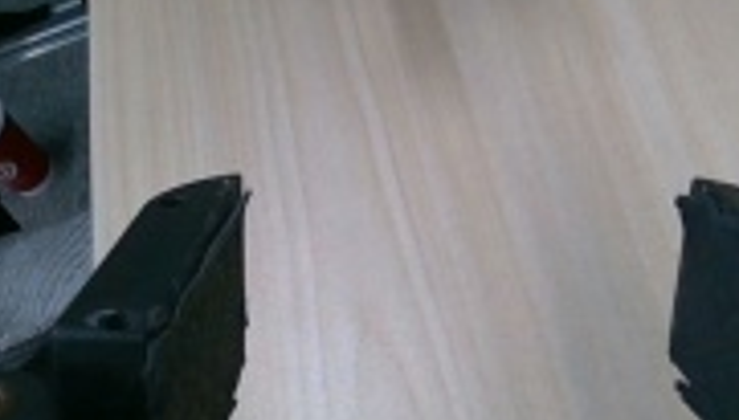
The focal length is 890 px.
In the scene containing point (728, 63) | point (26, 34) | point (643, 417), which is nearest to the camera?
point (643, 417)

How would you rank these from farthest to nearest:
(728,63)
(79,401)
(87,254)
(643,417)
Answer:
(87,254) → (728,63) → (643,417) → (79,401)

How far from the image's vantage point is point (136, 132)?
25.3 centimetres

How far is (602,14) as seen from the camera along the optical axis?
219 mm

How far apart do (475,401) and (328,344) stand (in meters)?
0.037

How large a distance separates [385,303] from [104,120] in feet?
0.361

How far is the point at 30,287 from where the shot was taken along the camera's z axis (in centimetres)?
34.5

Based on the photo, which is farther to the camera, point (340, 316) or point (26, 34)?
point (26, 34)

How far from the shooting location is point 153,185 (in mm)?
243

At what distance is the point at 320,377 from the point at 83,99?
105.3 centimetres

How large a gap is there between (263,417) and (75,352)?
0.443 ft

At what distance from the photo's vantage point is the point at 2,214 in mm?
513

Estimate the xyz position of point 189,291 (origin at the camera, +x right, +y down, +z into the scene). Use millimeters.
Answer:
(-16, 7, 80)

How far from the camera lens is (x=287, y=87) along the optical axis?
0.795 ft

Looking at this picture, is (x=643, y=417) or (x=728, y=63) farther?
(x=728, y=63)

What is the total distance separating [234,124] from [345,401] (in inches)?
3.40

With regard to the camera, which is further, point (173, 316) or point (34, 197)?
point (34, 197)

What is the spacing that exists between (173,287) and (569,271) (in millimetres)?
129

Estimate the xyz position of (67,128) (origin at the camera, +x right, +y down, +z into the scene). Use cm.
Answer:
(-39.1, -10.6, 114.7)

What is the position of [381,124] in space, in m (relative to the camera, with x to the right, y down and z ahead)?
(0.003, -0.022, 0.227)

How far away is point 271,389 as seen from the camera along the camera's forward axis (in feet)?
0.667

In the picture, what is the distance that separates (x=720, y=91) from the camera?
0.652ft

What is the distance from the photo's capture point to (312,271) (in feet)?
0.700
